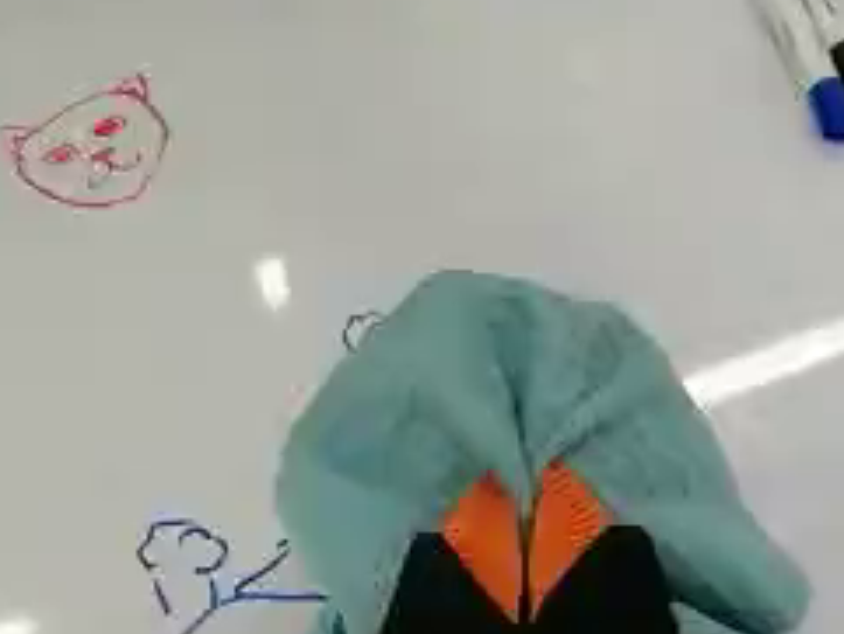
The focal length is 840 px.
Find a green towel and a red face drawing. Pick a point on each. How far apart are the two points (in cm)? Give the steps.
Green towel: at (404, 415), depth: about 17.6 cm
Red face drawing: at (92, 155), depth: about 41.1 cm
Gap in the image plane: about 21.8 cm
Depth gap = 41.1 - 17.6 = 23.5 cm
Distance = sqrt(gap in the image plane^2 + depth gap^2) = sqrt(21.8^2 + 23.5^2) = 32.1 cm
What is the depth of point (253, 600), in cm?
28.9
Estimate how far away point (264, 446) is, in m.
0.32
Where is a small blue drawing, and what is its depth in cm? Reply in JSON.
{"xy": [187, 558], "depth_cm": 29.8}
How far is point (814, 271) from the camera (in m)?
0.34
